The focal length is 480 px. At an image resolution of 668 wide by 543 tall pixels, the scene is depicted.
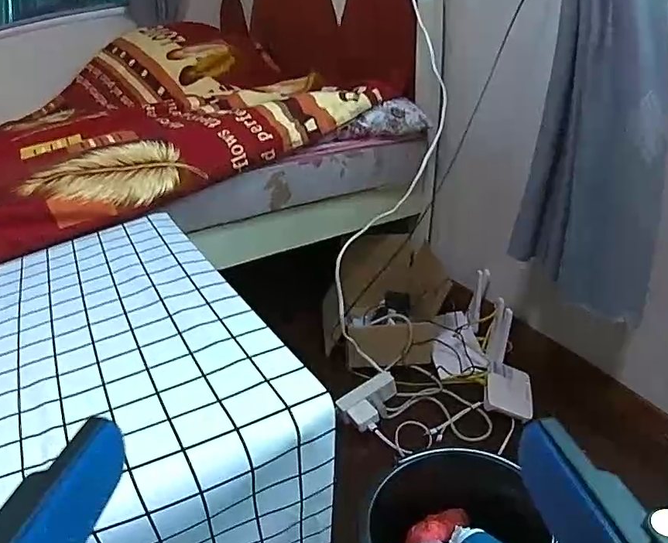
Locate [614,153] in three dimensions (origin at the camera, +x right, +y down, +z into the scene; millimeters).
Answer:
(444, -189, 636)

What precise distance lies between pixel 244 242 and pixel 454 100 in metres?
0.619

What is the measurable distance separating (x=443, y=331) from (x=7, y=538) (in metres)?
1.139

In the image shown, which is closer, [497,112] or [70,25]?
[497,112]

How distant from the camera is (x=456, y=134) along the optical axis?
112.0cm

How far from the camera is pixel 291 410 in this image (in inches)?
14.60

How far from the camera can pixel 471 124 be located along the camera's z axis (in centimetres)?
107.1

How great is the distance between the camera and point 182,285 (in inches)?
21.82

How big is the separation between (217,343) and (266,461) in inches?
5.41

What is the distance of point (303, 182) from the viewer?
3.212 ft

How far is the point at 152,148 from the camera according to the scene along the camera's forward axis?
812 millimetres

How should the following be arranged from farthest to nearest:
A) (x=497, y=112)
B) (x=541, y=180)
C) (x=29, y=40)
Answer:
(x=29, y=40)
(x=497, y=112)
(x=541, y=180)

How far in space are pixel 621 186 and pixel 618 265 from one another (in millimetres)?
129

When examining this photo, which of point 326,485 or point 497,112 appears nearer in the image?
point 326,485

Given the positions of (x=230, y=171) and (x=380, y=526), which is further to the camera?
(x=230, y=171)

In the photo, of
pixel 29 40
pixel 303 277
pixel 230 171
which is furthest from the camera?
pixel 29 40

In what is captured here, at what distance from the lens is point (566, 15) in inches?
25.07

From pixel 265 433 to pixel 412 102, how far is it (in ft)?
3.156

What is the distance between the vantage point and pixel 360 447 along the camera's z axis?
869mm

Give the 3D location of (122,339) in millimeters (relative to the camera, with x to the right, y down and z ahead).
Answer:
(-221, 71, 457)

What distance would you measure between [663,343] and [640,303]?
20.6 centimetres

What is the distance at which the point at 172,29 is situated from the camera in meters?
1.616

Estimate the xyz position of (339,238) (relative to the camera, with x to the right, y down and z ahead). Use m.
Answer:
(0.014, -0.086, 1.243)
